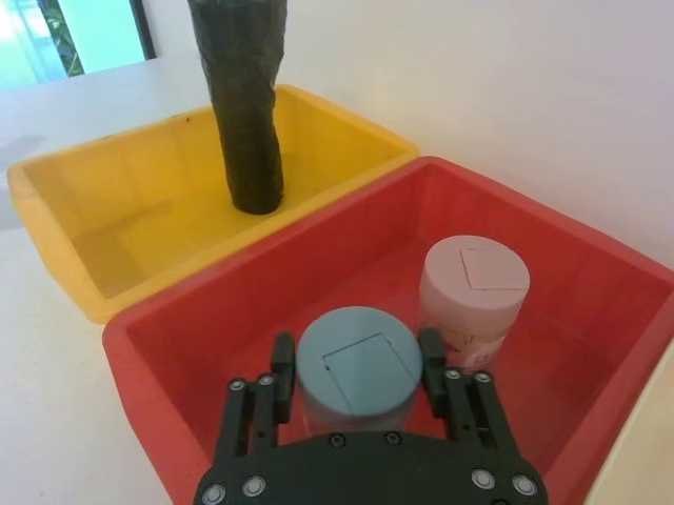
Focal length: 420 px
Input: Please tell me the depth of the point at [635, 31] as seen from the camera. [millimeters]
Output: 232
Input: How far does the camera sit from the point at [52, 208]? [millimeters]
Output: 309
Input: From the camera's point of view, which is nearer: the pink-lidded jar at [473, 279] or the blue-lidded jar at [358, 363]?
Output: blue-lidded jar
